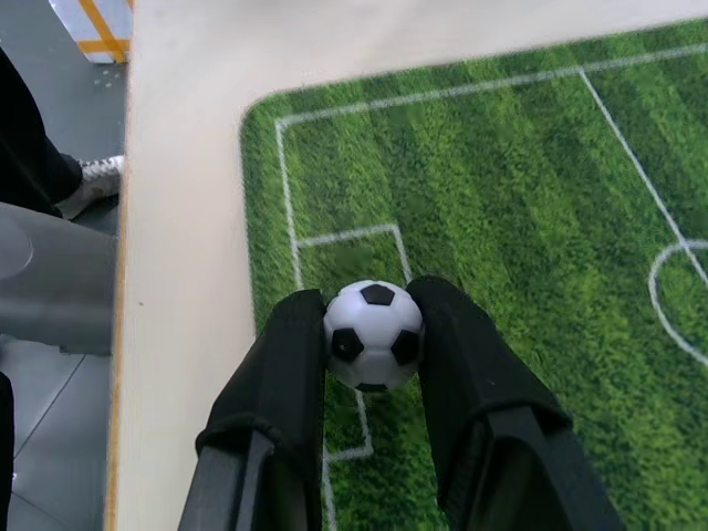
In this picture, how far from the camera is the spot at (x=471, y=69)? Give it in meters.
Roughly 0.150 metres
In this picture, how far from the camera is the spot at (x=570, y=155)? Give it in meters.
Roughly 0.132 metres
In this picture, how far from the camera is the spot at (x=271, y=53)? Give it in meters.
Roughly 0.161 metres
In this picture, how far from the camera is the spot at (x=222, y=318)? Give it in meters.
Roughly 0.119 metres
